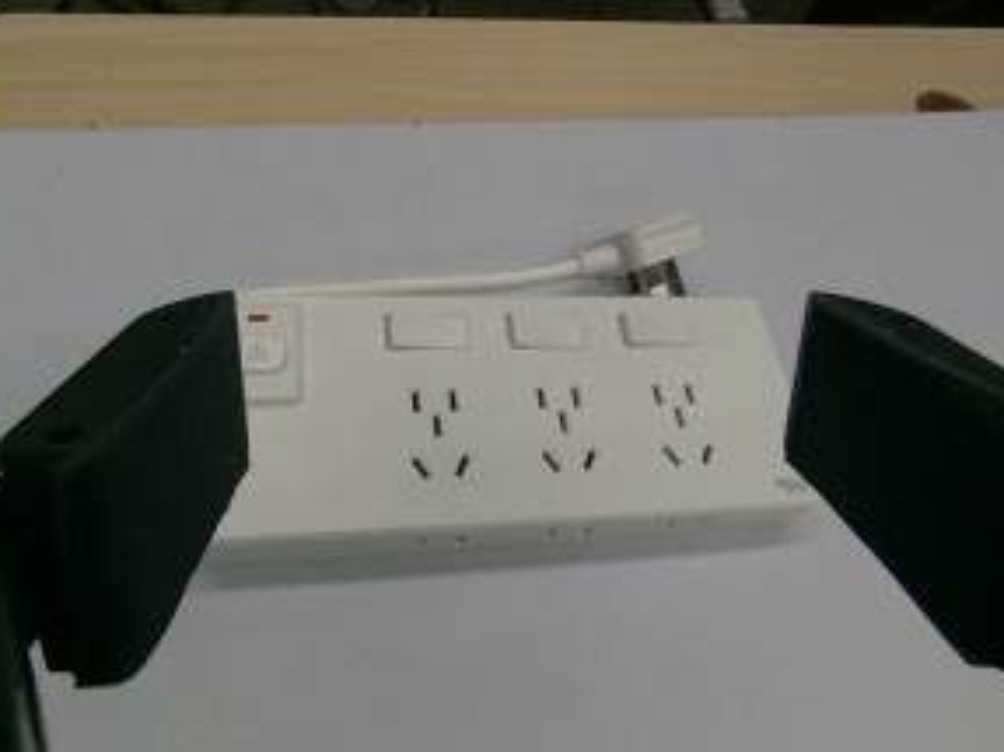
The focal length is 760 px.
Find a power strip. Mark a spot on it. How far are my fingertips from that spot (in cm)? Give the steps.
Where the fingertips would meet: at (536, 346), depth ~ 11.2 cm
Power strip: at (470, 421), depth ~ 25.4 cm
Ahead = object depth - fingertip depth = 25.4 - 11.2 = 14.2 cm
Right of the fingertips ~ -0.9 cm
Down from the fingertips ~ 2.8 cm
Straight-line distance = sqrt(ahead**2 + right**2 + down**2) = sqrt(14.2**2 + (-0.9)**2 + 2.8**2) = 14.5 cm
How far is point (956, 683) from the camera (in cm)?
26.5
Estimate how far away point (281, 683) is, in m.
0.228
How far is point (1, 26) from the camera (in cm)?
36.1
